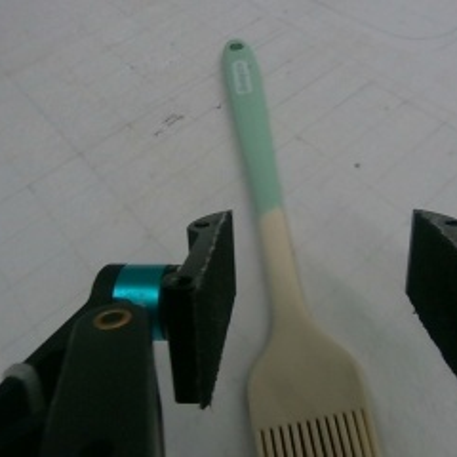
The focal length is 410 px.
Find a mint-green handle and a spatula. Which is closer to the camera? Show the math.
Mint-green handle: at (242, 71), depth ≈ 19.3 cm
Spatula: at (309, 406), depth ≈ 10.9 cm
Comparison: 10.9 < 19.3
Closer: spatula
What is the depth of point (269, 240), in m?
0.14
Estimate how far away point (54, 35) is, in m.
0.22
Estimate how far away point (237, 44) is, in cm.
20.2
